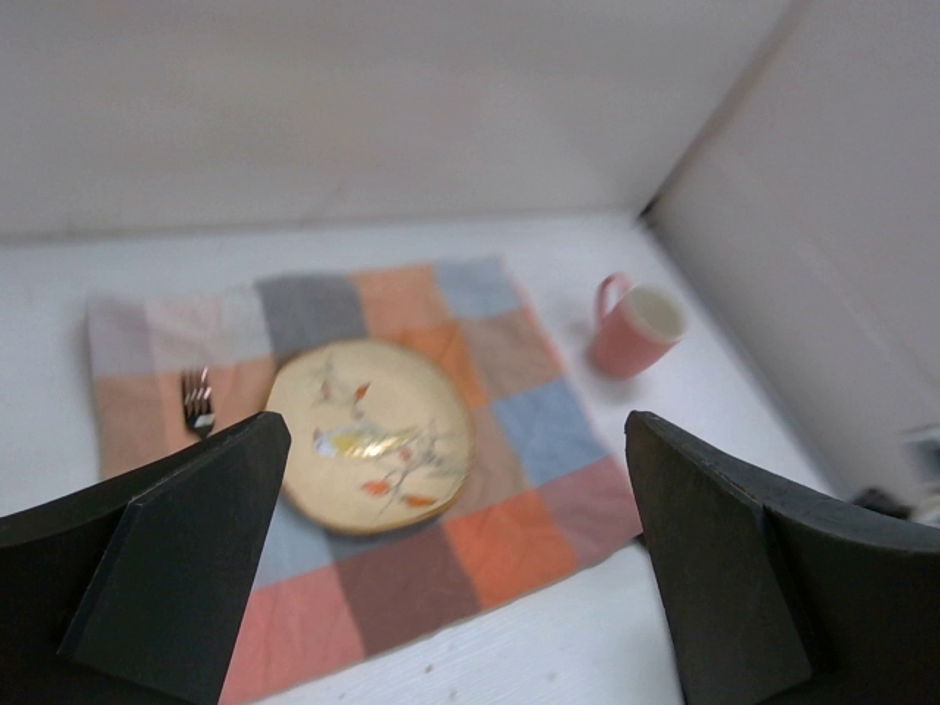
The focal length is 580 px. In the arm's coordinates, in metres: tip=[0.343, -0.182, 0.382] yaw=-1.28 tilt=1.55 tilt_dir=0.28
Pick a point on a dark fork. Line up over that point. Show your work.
Dark fork: pixel (197, 392)
Going straight down, the gripper lands at: (302, 667)
Gap right in the picture ≈ -0.128 m
Gap up in the picture ≈ 0.207 m
Picture right, in the arm's axes = (cos(yaw), sin(yaw)) = (cos(-1.28), sin(-1.28)) = (0.287, -0.958)
Picture up, in the arm's axes = (-sin(yaw), cos(yaw)) = (0.958, 0.287)
Move = gap right × picture right + gap up × picture up = -0.128 × (0.287, -0.958) + 0.207 × (0.958, 0.287) = (0.162, 0.182) m
New position = tip + move = (0.343, -0.182) + (0.162, 0.182) = (0.505, 0.000) m
Length of the move = √(0.162² + 0.182²) = 0.244 m
Lined up already (within 0.02 m)? 0.244 ≥ 0.02, so no
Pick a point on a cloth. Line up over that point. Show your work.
Cloth: pixel (544, 510)
Going straight down, the gripper lands at: (302, 667)
Gap right in the picture ≈ 0.205 m
Gap up in the picture ≈ 0.147 m
Picture right, in the arm's axes = (cos(yaw), sin(yaw)) = (cos(-1.28), sin(-1.28)) = (0.287, -0.958)
Picture up, in the arm's axes = (-sin(yaw), cos(yaw)) = (0.958, 0.287)
Move = gap right × picture right + gap up × picture up = 0.205 × (0.287, -0.958) + 0.147 × (0.958, 0.287) = (0.200, -0.154) m
New position = tip + move = (0.343, -0.182) + (0.200, -0.154) = (0.543, -0.336) m
Length of the move = √(0.200² + (-0.154)²) = 0.252 m
Lined up already (within 0.02 m)? 0.252 ≥ 0.02, so no
